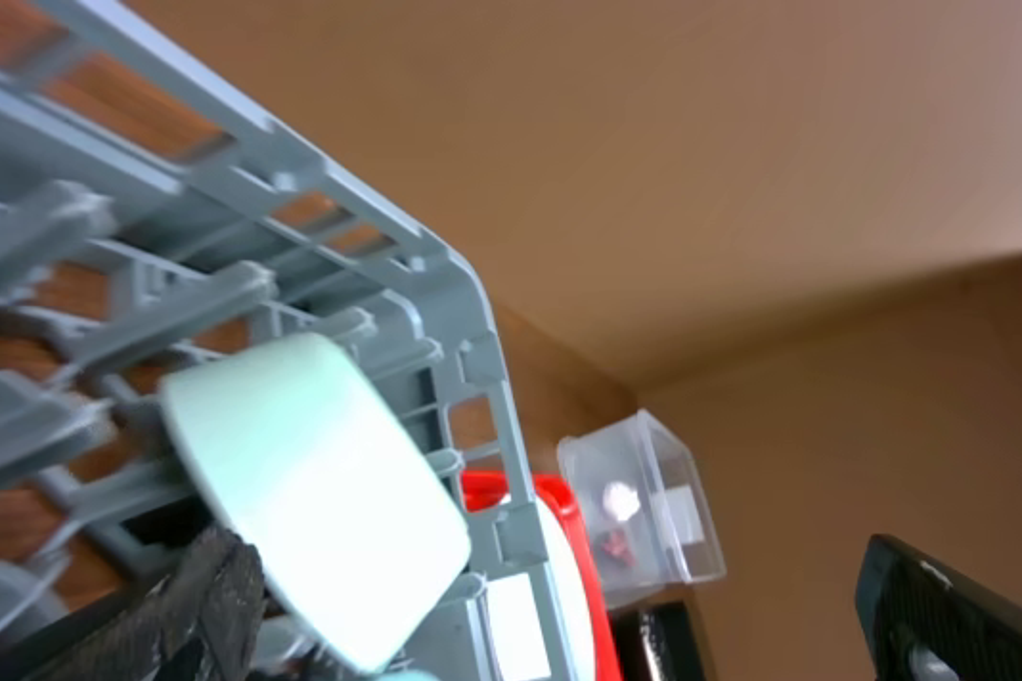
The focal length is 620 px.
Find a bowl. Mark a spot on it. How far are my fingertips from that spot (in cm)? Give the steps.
Where the fingertips would meet: at (554, 566), depth: about 9.5 cm
Bowl: at (311, 486), depth: about 16.1 cm
Ahead = object depth - fingertip depth = 16.1 - 9.5 = 6.6 cm
Right of the fingertips: about -6.4 cm
Down from the fingertips: about 0.3 cm
Distance = sqrt(ahead^2 + right^2 + down^2) = sqrt(6.6^2 + (-6.4)^2 + 0.3^2) = 9.2 cm
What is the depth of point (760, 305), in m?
0.917
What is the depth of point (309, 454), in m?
0.164
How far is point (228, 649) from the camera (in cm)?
8.6
